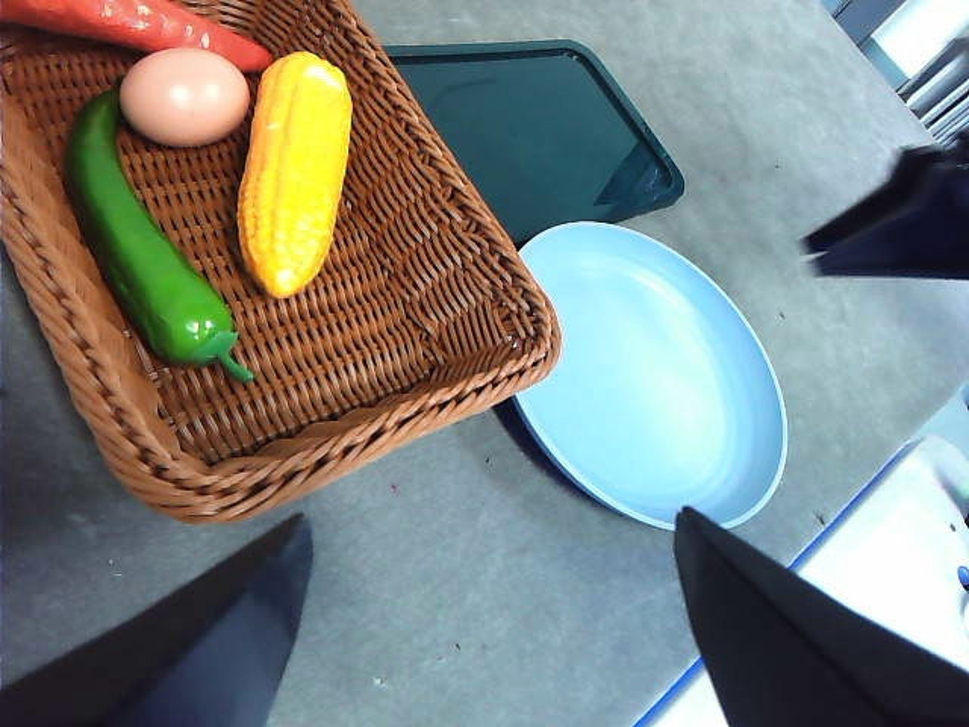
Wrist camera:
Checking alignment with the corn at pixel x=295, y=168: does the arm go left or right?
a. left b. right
a.
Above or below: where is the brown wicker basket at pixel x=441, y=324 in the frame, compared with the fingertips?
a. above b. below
a.
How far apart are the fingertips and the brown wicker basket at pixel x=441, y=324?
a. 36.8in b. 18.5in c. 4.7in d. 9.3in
d.
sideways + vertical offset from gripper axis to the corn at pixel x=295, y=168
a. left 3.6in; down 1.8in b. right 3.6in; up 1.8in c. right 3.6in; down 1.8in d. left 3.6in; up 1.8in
d.
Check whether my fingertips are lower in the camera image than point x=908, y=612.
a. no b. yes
a.
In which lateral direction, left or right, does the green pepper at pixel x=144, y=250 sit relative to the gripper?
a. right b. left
b.
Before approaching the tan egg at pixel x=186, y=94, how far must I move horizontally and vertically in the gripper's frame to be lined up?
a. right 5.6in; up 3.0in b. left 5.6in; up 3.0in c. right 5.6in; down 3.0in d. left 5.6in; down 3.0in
b.
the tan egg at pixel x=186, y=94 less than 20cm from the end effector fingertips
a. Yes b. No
b.
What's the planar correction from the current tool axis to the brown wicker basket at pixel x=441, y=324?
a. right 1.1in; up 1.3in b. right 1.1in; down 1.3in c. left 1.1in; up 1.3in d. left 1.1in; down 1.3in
d.
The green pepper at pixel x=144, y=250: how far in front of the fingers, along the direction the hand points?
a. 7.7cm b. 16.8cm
b.
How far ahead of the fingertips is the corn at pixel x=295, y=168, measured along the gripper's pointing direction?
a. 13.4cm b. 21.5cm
b.
